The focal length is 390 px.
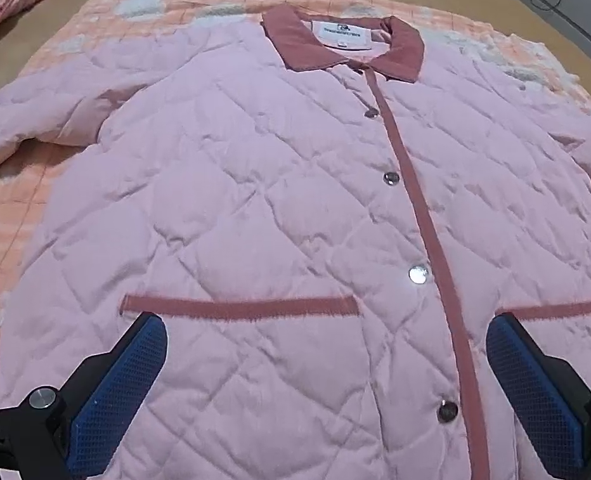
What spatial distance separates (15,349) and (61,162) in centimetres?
19.5

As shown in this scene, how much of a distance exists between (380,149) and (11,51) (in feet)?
2.039

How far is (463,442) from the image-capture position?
18.8cm

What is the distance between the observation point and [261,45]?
44.0cm

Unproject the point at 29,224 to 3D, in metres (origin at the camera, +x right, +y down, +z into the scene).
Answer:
(-0.227, -0.009, 0.276)

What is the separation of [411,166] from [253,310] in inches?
7.84

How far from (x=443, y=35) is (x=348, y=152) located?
0.433 meters

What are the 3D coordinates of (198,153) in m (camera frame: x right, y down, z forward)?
(-0.080, -0.069, 0.307)

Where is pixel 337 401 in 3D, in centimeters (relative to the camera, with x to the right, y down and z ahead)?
(2.1, 8.6, 19.6)

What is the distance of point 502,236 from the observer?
0.977 ft

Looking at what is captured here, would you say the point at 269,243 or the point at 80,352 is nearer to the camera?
the point at 80,352

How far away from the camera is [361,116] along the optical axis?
372 mm

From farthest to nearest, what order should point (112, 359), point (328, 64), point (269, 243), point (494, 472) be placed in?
point (328, 64)
point (269, 243)
point (494, 472)
point (112, 359)

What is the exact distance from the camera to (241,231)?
0.266 meters

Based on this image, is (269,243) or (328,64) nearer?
(269,243)

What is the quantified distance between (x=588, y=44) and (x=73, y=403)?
1.990 meters

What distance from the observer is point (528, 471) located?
0.179m

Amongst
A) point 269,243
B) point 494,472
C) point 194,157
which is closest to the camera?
point 494,472

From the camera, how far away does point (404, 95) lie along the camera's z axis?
16.10 inches

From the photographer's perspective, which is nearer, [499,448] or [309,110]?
[499,448]

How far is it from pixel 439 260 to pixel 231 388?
0.539 ft

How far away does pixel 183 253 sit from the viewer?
0.246 metres

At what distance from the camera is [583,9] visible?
1.199 metres
